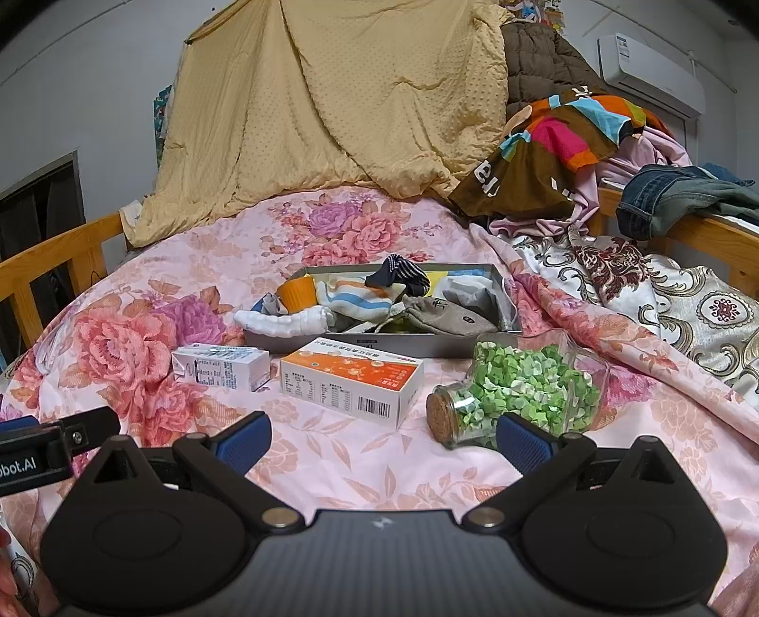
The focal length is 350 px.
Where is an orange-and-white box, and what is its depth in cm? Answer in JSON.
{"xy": [351, 378], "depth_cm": 32.2}
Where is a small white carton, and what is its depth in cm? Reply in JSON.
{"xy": [221, 367], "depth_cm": 36.0}
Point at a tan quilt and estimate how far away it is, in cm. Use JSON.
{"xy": [342, 105], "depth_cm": 98.0}
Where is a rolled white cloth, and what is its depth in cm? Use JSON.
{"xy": [285, 323], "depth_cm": 40.1}
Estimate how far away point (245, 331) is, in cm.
43.0
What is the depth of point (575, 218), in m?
0.63
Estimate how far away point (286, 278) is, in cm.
65.8
